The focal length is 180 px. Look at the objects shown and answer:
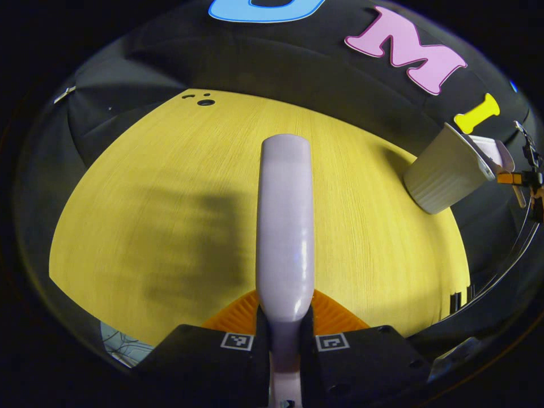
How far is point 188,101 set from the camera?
1.453ft

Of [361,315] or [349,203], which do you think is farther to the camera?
[349,203]

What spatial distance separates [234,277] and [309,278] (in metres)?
0.137

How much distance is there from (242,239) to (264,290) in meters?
0.146

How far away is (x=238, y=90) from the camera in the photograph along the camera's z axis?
1.712 feet

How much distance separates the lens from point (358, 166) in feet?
1.394

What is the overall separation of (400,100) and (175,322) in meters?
0.837

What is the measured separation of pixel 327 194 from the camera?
335 mm

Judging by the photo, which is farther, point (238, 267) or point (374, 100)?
point (374, 100)

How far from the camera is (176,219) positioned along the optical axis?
23.5cm

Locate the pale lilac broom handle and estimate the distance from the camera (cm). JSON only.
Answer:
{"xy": [284, 221], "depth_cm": 11.4}

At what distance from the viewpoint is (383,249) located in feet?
0.949

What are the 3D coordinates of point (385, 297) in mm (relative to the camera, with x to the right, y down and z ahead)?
(193, 185, 228)

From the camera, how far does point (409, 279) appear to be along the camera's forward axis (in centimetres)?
25.8

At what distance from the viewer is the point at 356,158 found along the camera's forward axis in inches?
17.39

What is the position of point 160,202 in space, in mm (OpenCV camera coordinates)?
(-173, -4, 243)

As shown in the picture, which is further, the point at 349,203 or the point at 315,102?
the point at 315,102

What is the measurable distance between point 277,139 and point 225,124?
12.81 inches
